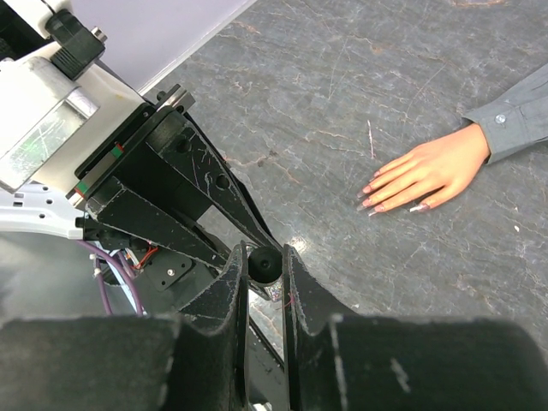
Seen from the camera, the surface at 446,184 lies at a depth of 45.1 centimetres.
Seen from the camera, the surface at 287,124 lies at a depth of 55.7 centimetres.
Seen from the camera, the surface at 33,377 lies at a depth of 3.1 centimetres.
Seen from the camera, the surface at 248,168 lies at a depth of 54.8 centimetres.
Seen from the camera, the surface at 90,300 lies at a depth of 53.5 centimetres.
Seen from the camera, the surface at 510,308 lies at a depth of 41.1 centimetres.
